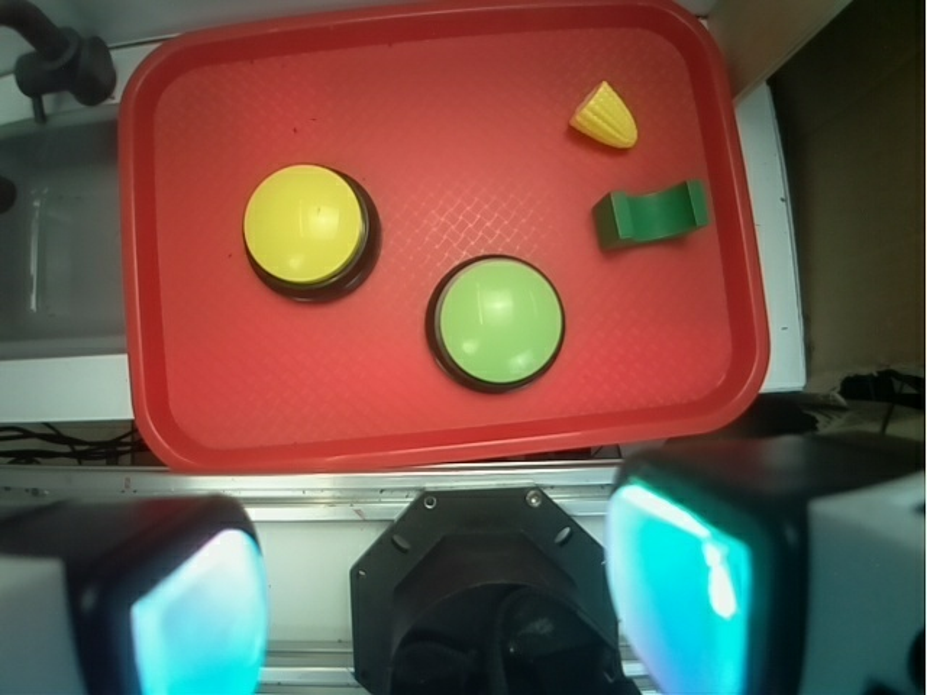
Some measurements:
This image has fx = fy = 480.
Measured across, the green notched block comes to 0.030 m.
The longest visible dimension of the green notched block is 0.070 m.
